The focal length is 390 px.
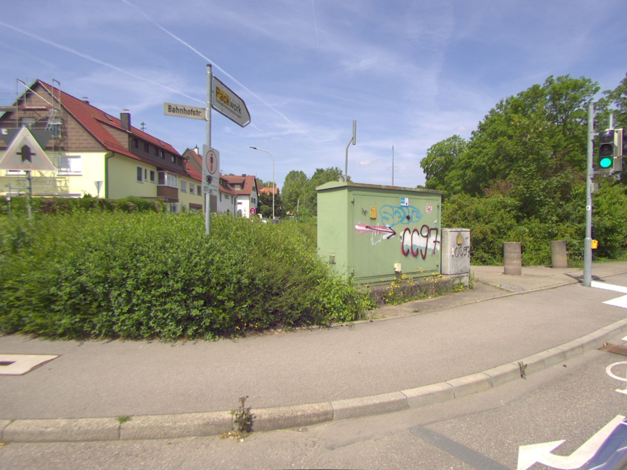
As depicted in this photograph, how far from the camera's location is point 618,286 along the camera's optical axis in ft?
30.4

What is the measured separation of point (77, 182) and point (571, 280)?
103 ft

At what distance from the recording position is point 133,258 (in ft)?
15.2

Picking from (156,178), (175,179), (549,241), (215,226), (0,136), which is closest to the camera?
(215,226)

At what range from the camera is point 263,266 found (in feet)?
16.4

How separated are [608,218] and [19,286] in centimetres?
1828

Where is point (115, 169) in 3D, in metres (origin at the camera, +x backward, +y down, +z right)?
(-30.71, -4.93, -15.47)

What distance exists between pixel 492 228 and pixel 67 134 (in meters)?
29.6

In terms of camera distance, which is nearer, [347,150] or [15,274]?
[15,274]

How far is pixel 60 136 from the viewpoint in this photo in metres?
29.3

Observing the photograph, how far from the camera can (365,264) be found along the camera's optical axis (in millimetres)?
7023

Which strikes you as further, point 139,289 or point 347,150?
point 347,150

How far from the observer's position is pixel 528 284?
896 cm

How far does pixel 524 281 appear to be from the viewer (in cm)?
939

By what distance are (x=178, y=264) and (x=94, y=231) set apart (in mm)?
1275

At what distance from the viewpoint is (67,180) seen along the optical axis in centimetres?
2928

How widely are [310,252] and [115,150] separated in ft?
93.8

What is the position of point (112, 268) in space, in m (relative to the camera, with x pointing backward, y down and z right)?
(-4.51, 0.36, -2.30)

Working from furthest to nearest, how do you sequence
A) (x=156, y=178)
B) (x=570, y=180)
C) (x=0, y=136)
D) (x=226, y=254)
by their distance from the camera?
(x=156, y=178) → (x=0, y=136) → (x=570, y=180) → (x=226, y=254)

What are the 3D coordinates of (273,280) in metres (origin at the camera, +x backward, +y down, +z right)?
(-4.92, 0.55, -0.50)

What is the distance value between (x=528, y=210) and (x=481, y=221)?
2.29 m

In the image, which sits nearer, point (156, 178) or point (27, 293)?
point (27, 293)

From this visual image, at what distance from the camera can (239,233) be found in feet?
17.8
